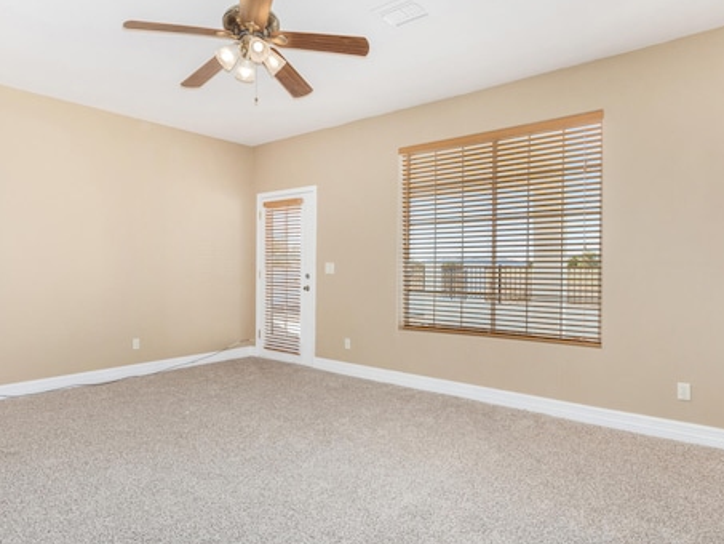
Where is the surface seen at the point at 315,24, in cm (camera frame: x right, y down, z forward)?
(-30, -156, 291)

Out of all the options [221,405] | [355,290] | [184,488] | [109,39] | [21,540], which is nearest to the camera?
[21,540]

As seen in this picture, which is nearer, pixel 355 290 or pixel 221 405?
pixel 221 405

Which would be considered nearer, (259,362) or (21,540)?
(21,540)

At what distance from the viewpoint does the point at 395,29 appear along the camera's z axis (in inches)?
119

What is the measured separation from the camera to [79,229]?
169 inches

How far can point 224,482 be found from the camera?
2.43 metres

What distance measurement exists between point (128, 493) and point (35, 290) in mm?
2669

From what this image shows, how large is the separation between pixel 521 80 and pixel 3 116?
174 inches

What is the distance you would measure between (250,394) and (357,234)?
1976 millimetres

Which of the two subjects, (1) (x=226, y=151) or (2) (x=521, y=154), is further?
(1) (x=226, y=151)

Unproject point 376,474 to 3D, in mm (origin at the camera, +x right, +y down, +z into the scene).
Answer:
(69, 1118, 2602)

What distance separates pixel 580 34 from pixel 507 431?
108 inches

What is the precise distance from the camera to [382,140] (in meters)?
4.81

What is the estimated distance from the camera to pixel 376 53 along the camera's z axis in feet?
11.1

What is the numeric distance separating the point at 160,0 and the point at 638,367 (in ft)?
12.9

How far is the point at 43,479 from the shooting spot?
92.9 inches

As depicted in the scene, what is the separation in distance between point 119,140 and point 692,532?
17.2ft

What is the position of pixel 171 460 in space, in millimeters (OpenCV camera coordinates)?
(-1132, 1110, 2681)

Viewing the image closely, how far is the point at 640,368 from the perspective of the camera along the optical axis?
3.48 metres

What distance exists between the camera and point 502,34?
316 cm

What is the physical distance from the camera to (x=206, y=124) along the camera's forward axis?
4.95 metres

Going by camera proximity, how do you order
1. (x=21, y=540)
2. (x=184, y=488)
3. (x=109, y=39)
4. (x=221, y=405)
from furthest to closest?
(x=221, y=405) > (x=109, y=39) > (x=184, y=488) > (x=21, y=540)
